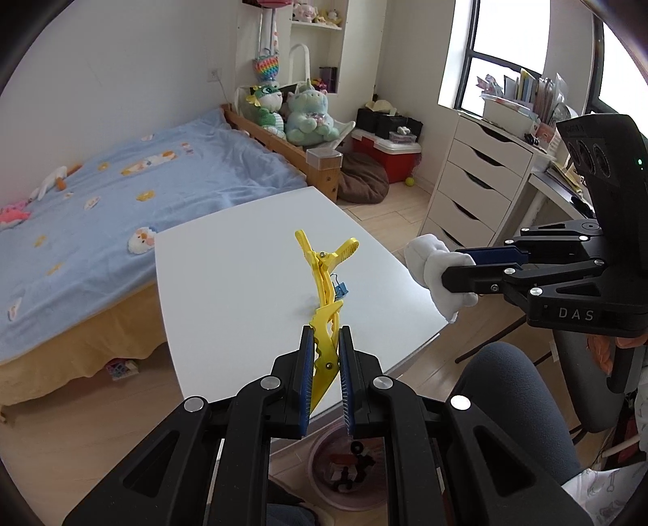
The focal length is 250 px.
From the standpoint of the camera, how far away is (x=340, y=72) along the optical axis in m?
1.204

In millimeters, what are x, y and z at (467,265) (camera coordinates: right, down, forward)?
(91, -6, 143)

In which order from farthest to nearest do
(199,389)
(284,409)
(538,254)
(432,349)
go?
(432,349) > (199,389) > (538,254) > (284,409)

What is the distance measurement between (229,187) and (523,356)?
0.745 m

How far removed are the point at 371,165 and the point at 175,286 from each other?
4.743 ft

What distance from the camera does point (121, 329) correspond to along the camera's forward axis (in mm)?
439

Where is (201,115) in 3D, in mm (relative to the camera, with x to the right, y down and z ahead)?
(-721, -912, 1084)

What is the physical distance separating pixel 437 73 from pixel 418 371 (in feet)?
5.615

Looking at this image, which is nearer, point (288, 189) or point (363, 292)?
point (363, 292)

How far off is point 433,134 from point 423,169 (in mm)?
281

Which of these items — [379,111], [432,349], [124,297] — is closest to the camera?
[124,297]

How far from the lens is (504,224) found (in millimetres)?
744

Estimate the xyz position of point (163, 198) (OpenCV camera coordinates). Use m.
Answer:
(-0.481, -0.225, 0.596)

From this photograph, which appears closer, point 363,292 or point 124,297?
point 363,292

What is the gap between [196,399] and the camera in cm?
6.5

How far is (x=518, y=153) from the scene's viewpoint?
0.579 m

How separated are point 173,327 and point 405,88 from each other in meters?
1.904

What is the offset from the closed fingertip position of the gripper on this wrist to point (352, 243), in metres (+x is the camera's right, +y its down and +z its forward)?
(0.015, -0.053, 0.011)

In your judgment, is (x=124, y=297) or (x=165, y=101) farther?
(x=165, y=101)

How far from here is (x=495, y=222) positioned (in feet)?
2.546

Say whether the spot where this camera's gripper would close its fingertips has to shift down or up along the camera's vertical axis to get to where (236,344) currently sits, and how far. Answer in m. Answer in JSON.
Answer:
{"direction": "down", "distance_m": 0.044}

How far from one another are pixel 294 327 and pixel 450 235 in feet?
3.114

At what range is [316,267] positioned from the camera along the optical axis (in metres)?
0.133

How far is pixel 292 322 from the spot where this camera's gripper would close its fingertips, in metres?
0.165

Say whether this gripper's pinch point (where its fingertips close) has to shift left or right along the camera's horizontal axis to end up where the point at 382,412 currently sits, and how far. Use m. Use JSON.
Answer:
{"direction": "right", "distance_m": 0.018}

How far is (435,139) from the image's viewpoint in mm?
1384

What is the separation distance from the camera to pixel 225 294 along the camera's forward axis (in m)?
0.306
